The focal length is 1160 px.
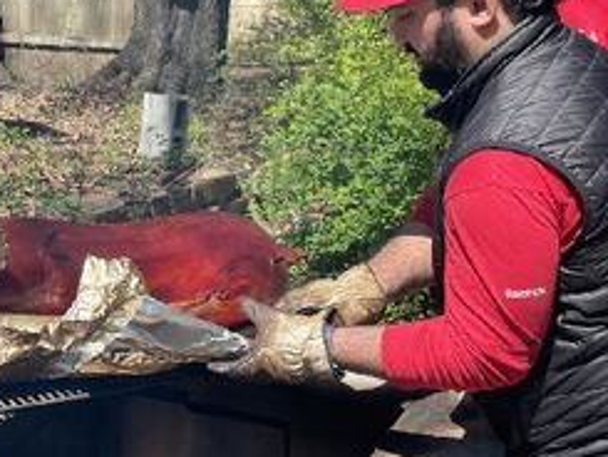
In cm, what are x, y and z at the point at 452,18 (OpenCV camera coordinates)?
(31, -44, 250)

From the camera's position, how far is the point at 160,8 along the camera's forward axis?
31.5ft

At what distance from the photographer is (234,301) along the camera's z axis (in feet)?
9.72

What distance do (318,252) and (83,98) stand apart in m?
4.89

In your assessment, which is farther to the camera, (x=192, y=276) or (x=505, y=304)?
(x=192, y=276)

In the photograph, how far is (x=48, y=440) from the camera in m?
3.32

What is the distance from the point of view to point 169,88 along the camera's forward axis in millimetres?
9588

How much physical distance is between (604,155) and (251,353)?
0.88 m

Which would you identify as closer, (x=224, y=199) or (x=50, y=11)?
(x=224, y=199)

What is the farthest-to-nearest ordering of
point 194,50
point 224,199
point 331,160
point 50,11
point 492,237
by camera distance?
point 50,11, point 194,50, point 224,199, point 331,160, point 492,237

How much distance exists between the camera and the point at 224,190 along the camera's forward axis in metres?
7.00

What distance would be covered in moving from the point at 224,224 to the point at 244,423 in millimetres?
606

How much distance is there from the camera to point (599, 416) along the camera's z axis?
2.60m

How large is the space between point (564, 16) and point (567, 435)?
7.22ft

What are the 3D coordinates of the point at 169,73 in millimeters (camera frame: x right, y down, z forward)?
(-1125, -1302, 9634)

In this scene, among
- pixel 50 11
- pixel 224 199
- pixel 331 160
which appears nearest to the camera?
pixel 331 160

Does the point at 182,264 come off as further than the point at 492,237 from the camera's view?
Yes

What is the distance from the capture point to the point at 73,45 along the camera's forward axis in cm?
1244

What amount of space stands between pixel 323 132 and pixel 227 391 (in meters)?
2.38

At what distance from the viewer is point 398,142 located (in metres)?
5.40

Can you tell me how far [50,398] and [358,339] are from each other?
70 centimetres

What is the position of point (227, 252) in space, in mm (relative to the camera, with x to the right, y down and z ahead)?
(-207, 63, 3096)

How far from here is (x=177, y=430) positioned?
3.49 meters
